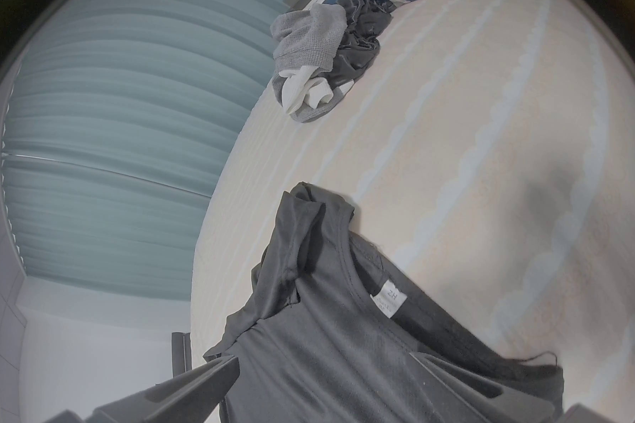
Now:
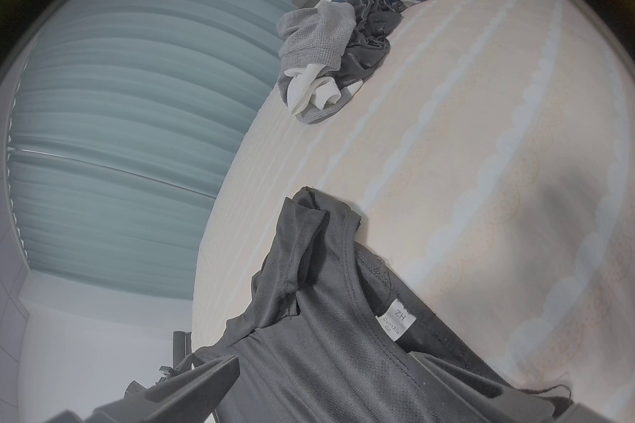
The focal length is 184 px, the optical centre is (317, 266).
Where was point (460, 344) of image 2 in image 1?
[448, 317]
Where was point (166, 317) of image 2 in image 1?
[164, 319]
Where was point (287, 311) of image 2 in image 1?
[288, 299]
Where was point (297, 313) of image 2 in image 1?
[297, 301]
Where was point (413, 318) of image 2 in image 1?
[404, 297]
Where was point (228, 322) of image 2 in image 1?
[228, 317]
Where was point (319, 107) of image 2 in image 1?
[313, 106]
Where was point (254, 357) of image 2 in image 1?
[256, 348]
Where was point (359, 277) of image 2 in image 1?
[354, 262]
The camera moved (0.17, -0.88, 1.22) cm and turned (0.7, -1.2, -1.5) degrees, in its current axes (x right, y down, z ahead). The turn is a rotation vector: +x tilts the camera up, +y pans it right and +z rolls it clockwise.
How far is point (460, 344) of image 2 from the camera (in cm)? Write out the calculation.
Match in image 1: (448, 317)
Lens distortion: too large to triangulate
Depth by eye ≈ 8.4 cm
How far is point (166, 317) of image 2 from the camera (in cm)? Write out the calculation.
Match in image 1: (164, 319)
Lens distortion: too large to triangulate
Depth by eye ≈ 192.6 cm
